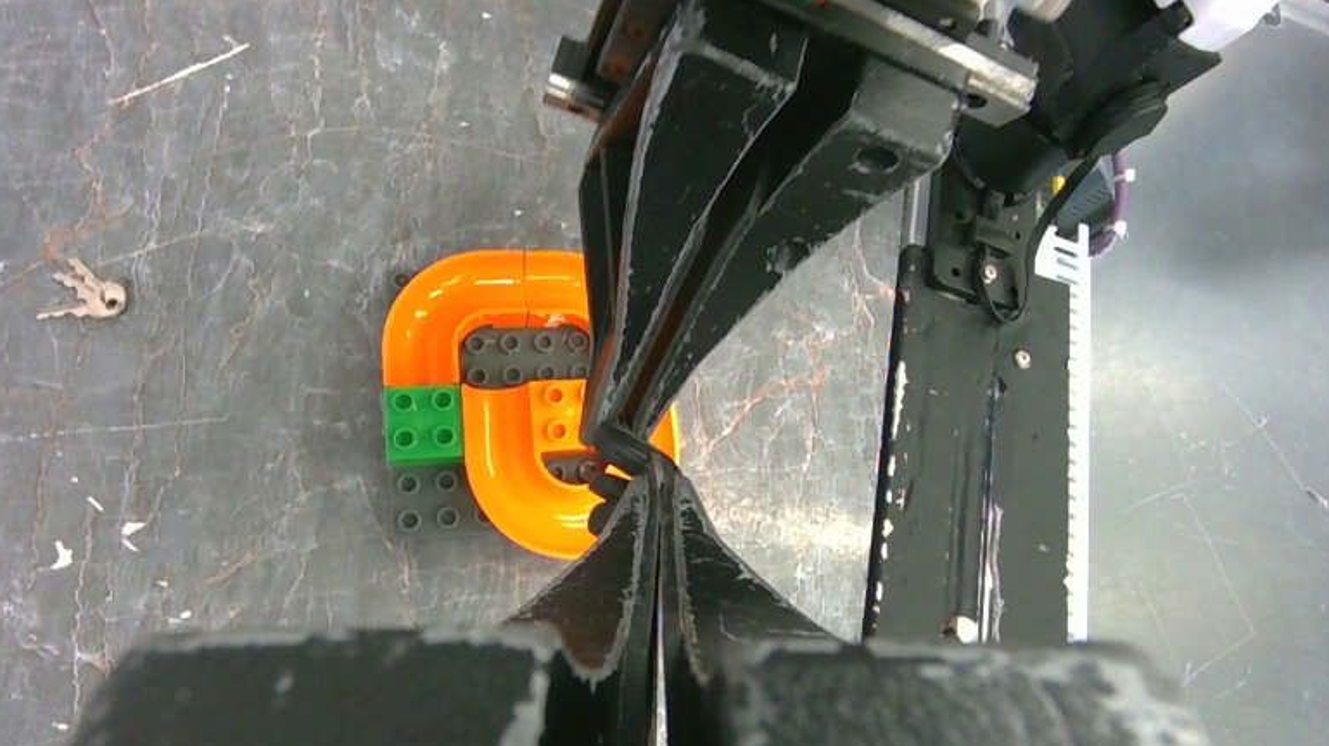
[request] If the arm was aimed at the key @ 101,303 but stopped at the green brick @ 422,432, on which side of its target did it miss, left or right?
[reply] Right
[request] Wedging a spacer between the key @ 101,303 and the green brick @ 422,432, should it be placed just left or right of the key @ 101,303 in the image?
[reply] Right
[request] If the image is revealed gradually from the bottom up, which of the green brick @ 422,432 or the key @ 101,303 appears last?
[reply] The key
